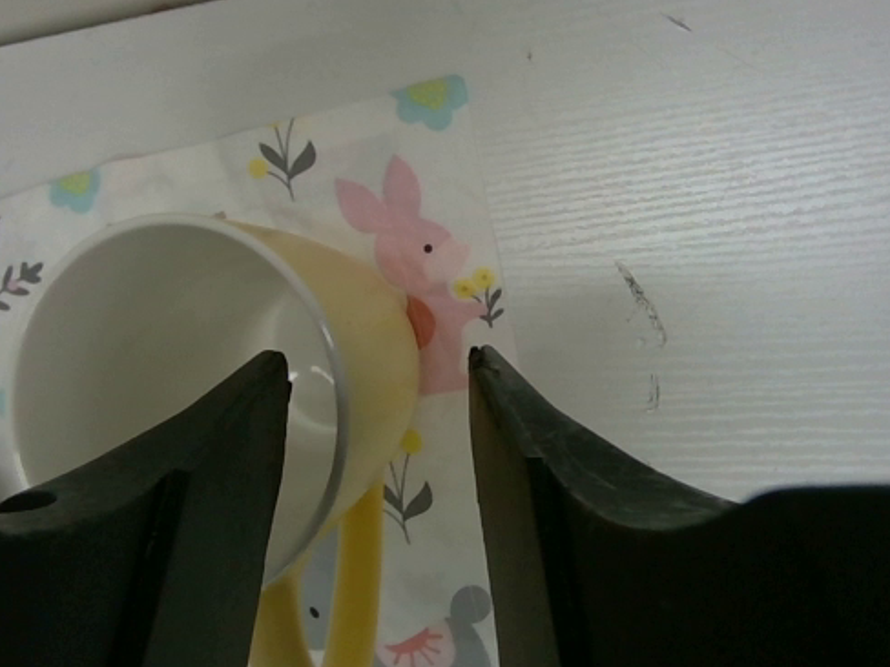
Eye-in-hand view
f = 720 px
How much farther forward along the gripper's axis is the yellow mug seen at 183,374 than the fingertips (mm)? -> 25 millimetres.
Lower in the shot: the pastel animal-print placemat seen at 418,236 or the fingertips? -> The fingertips.
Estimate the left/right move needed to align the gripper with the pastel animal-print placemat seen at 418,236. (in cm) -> Right by 1.1 centimetres.
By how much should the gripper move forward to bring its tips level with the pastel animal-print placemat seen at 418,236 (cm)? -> 7.8 centimetres.
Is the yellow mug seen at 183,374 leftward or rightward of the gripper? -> Left.
